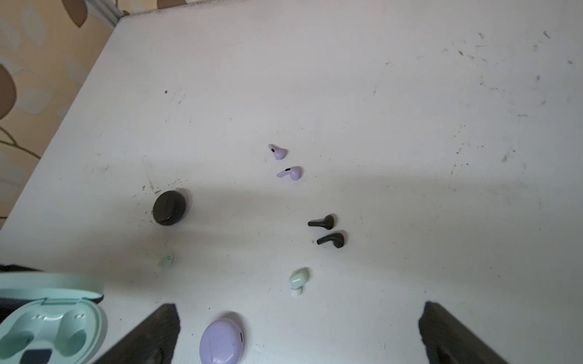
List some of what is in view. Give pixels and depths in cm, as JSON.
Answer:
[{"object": "desk", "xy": [434, 116], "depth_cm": 30.9}, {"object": "open mint case", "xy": [45, 330], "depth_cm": 16.6}, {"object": "mint earbud", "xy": [299, 279], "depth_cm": 28.3}]

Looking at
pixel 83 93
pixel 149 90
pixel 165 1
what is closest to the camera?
pixel 149 90

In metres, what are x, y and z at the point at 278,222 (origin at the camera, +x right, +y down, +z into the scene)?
(-0.015, 0.048, 0.323)

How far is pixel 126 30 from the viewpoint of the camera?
641 mm

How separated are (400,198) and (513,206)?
0.357 ft

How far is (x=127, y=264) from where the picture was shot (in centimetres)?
37.2

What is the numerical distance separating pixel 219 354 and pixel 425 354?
20.6 cm

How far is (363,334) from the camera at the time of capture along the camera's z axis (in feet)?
0.825

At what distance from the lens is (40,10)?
57.7 cm

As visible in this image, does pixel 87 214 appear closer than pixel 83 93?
Yes

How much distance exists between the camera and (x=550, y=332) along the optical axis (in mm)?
209

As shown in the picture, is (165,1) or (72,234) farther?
(165,1)

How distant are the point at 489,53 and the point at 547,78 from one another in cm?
7.1

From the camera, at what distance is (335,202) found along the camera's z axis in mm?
308

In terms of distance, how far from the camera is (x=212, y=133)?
416 millimetres

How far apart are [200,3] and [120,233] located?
0.518 meters

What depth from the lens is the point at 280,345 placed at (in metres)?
0.271

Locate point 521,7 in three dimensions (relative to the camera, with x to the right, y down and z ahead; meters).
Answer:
(0.322, -0.229, 0.327)
